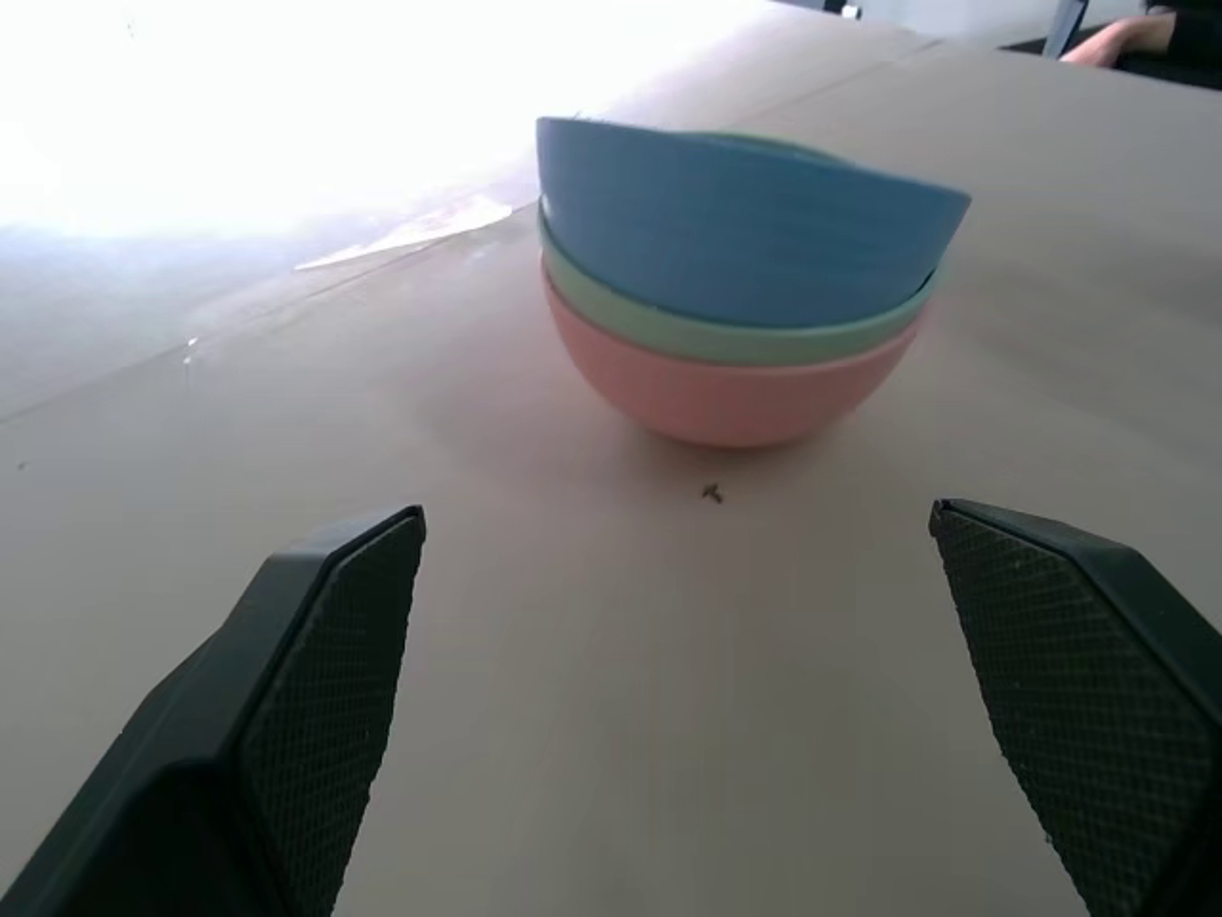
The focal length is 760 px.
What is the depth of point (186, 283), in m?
0.36
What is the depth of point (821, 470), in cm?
24.9
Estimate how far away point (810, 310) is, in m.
0.19
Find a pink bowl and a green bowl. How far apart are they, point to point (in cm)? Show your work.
Pink bowl: pixel (694, 402), depth ≈ 22.1 cm
Green bowl: pixel (663, 333), depth ≈ 20.5 cm
Gap in the image plane ≈ 2.0 cm
Depth gap = 22.1 - 20.5 = 1.6 cm
Distance = √(gap in the image plane² + depth gap²) = √(2.0² + 1.6²) = 2.6 cm
